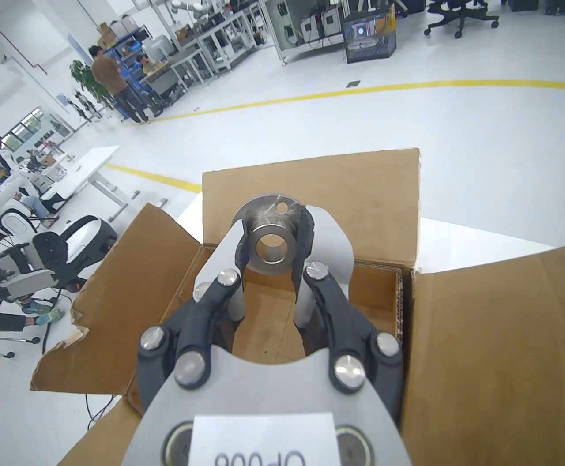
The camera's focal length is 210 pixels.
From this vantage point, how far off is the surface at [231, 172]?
Around 12.3 inches.

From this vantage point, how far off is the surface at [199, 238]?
Around 24.7 inches.

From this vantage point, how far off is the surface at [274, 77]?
Around 120.5 inches.

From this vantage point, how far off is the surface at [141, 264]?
Around 10.2 inches.

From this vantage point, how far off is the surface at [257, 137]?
Around 85.5 inches.

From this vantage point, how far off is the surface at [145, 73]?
Around 155.8 inches.

